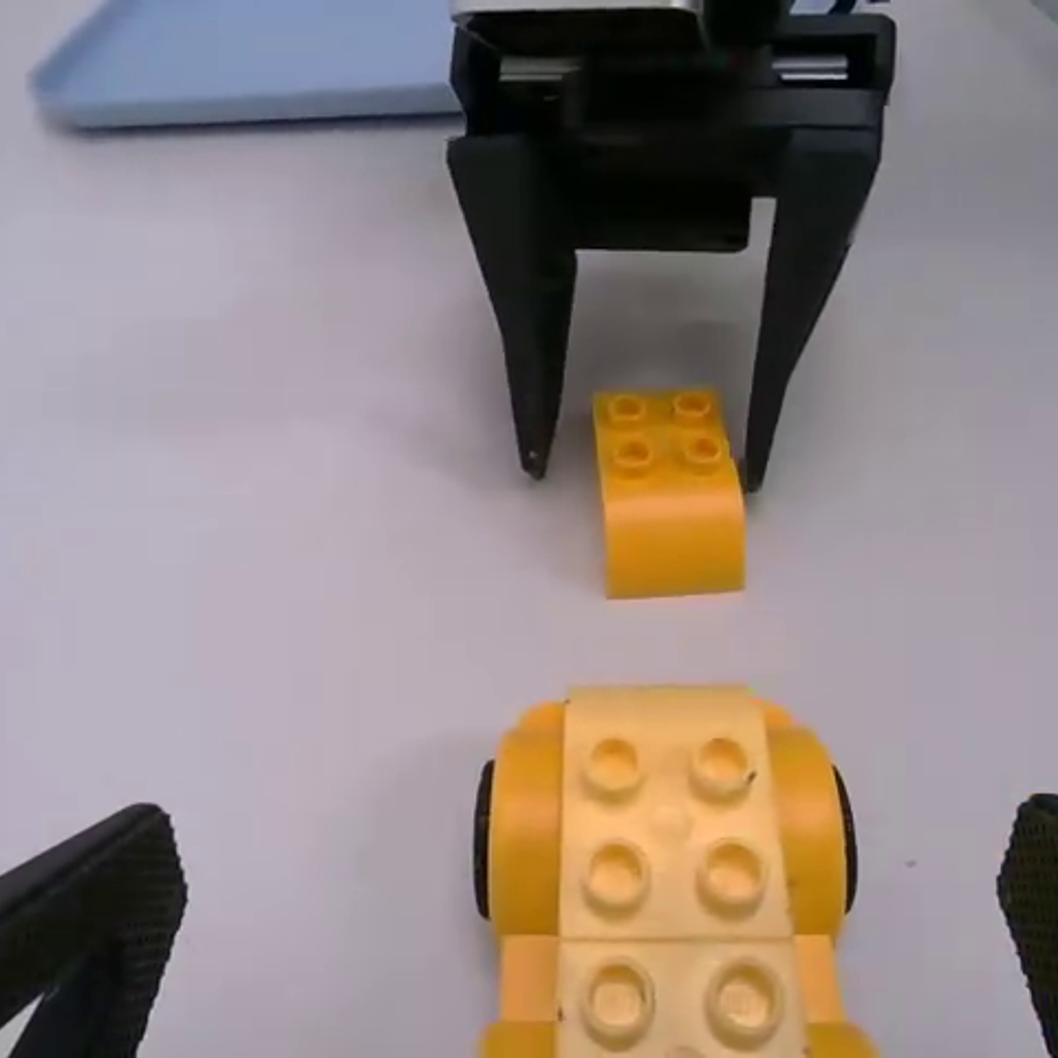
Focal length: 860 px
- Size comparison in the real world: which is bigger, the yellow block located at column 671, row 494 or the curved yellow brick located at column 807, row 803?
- The yellow block.
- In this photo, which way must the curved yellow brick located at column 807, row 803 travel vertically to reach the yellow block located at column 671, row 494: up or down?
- Up.
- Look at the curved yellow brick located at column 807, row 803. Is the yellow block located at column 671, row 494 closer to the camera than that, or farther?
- Farther.
